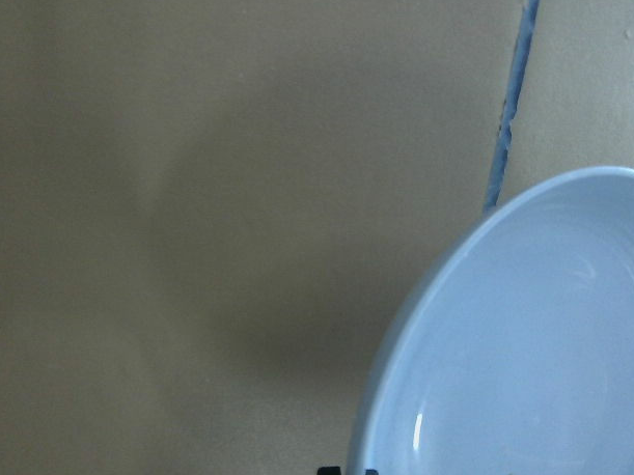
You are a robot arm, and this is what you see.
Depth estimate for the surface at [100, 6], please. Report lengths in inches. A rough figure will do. 6
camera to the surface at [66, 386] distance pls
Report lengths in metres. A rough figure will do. 0.18
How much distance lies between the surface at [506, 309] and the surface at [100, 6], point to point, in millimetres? 181
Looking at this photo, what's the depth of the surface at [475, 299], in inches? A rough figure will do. 7
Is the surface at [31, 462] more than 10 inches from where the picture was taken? No
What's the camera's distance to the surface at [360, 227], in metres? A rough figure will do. 0.23
